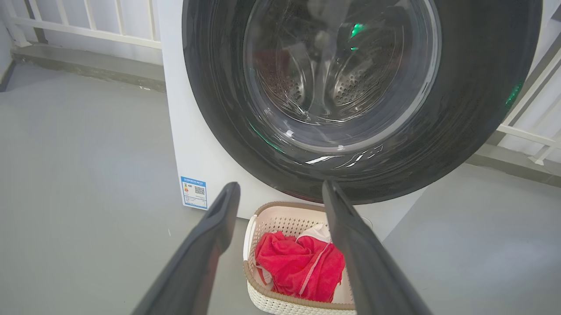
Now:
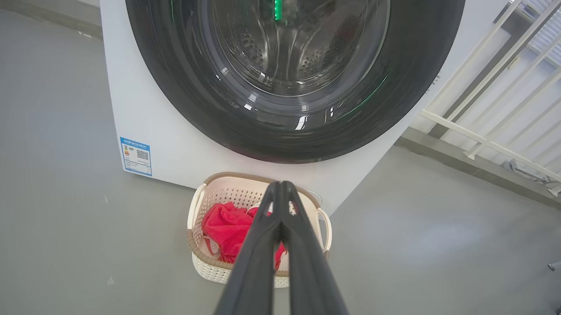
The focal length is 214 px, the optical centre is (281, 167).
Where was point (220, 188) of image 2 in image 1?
[269, 217]
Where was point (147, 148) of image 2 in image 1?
[203, 184]
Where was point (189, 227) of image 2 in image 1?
[245, 259]
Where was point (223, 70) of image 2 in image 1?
[266, 110]
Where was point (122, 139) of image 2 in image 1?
[182, 178]
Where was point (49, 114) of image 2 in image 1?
[120, 160]
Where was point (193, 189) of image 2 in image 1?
[246, 219]
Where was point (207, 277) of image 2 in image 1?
[263, 308]
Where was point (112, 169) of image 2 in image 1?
[172, 204]
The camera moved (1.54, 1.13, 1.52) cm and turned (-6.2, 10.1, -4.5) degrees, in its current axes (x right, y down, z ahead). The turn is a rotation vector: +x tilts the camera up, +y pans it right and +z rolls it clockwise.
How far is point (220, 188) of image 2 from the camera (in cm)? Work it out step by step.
In image 1: (269, 217)
Lens distortion: small
Corrected for the turn = (269, 217) rotated by (6.2, -10.1, 4.5) degrees = (228, 191)
Shift in x = 228 - 220 = 8 px, too small to triangulate
Depth by eye: about 52.7 cm
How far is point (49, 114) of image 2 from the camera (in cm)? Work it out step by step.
In image 1: (120, 160)
Lens distortion: too large to triangulate
Depth by eye: about 56.2 cm
